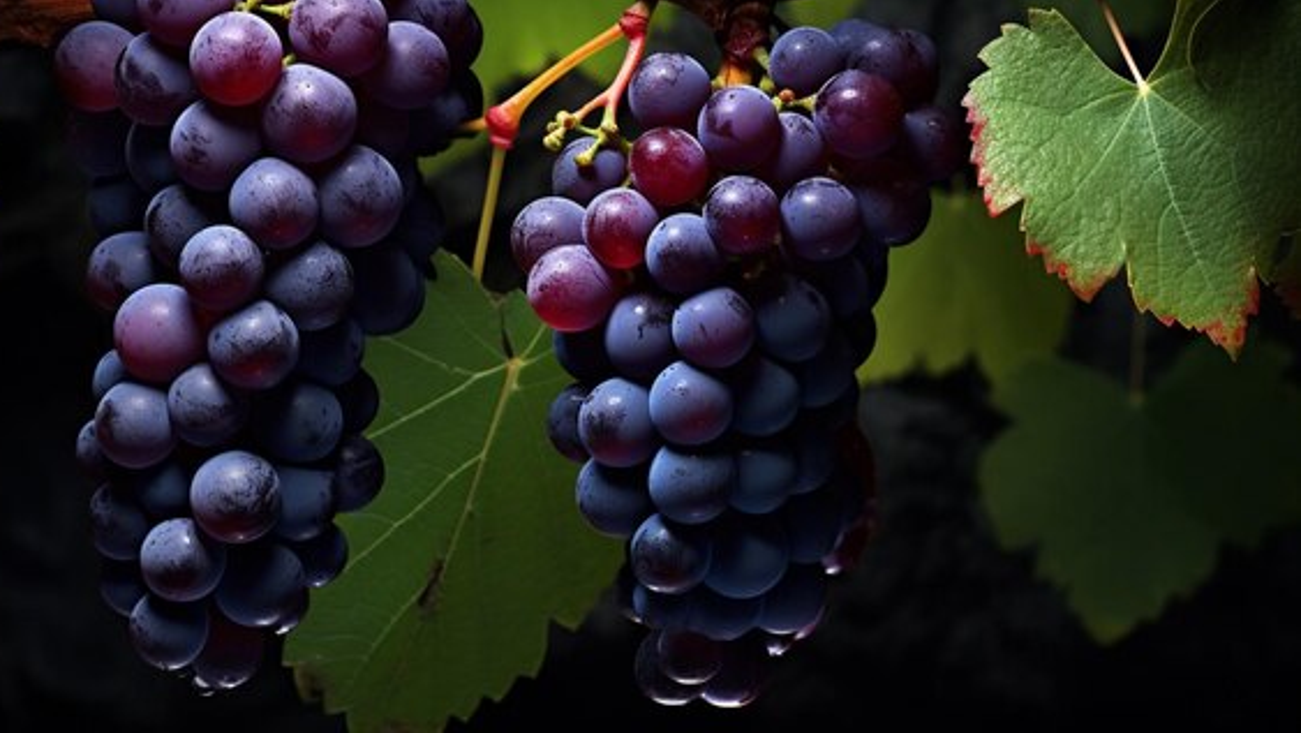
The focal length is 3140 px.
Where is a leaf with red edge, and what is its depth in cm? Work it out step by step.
Position in the image: (1156, 146)
Endpoints: (1031, 253), (1299, 21)
Apparent span = sqrt((1299 - 1031)**2 + (253 - 21)**2) = 354 px
Actual span ~ 6.9 cm
Distance from the camera = focal length * actual span / apparent span = 3140 * 6.9 / 354 = 61.2 cm
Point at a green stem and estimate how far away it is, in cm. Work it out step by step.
Position in the image: (488, 211)
Endpoints: (479, 283), (500, 146)
Apparent span = sqrt((500 - 479)**2 + (283 - 146)**2) = 139 px
Actual span ~ 3.1 cm
Distance from the camera = focal length * actual span / apparent span = 3140 * 3.1 / 139 = 70.0 cm
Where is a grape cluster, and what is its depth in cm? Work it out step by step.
Position in the image: (733, 331)
Endpoints: (668, 701), (789, 31)
Apparent span = sqrt((789 - 668)**2 + (701 - 31)**2) = 681 px
Actual span ~ 13.1 cm
Distance from the camera = focal length * actual span / apparent span = 3140 * 13.1 / 681 = 60.4 cm
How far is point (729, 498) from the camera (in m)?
0.600
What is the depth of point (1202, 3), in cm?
60.6
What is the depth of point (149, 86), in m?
0.598
